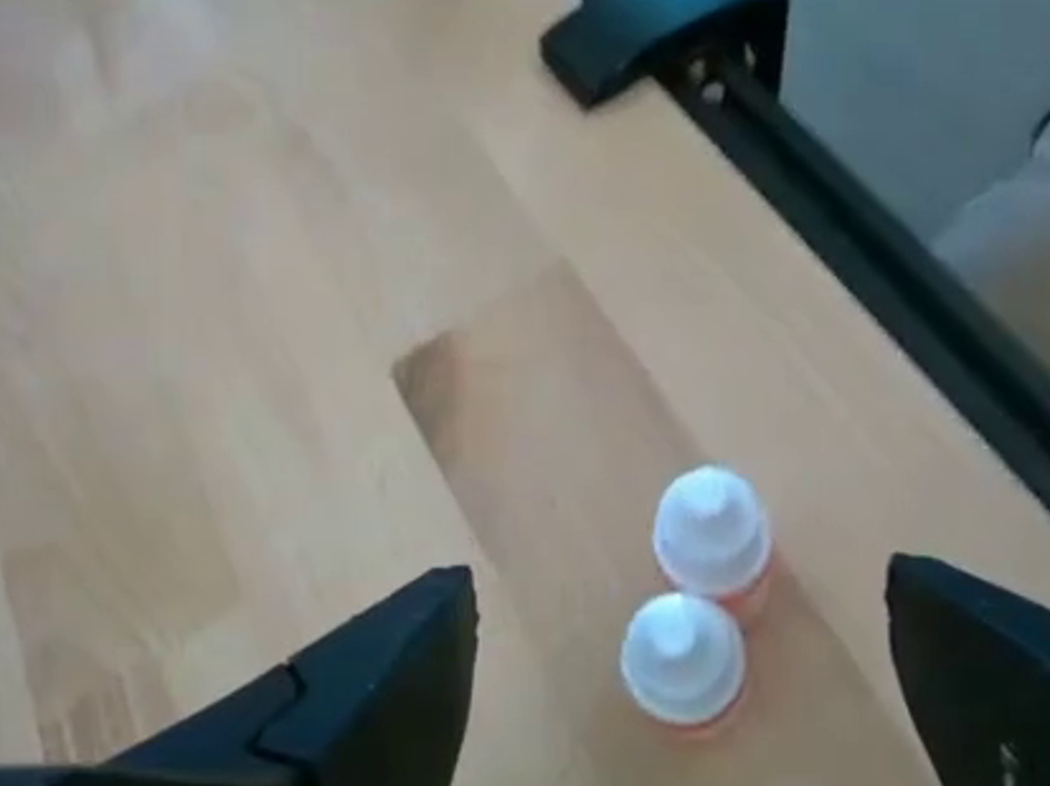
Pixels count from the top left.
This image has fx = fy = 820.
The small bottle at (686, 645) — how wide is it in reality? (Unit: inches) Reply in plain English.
Edge to edge, the small bottle at (686, 645) spans 0.7 inches.
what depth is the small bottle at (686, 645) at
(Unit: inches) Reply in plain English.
The distance between the camera and the small bottle at (686, 645) comes out to 4.2 inches.
